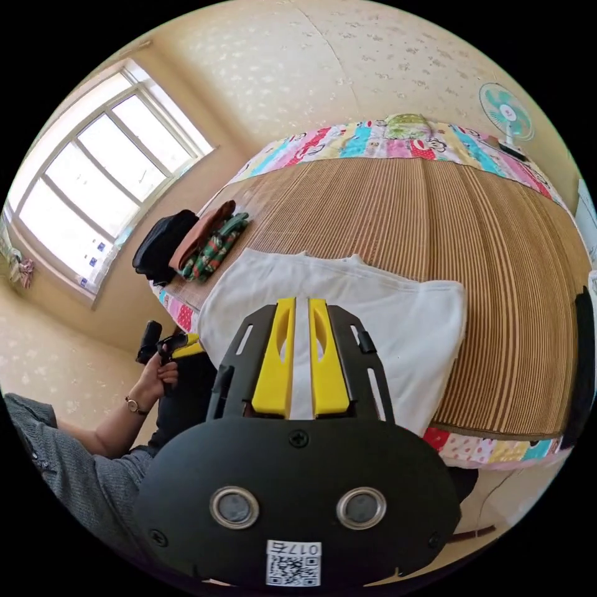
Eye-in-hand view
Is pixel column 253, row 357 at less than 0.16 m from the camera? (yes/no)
yes
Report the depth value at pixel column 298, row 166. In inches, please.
about 23.7 in
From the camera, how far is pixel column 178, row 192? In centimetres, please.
about 100.0 cm
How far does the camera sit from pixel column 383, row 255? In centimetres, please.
about 27.7 cm
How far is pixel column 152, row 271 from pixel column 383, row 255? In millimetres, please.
about 793 mm
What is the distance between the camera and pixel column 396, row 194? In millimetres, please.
about 326 mm
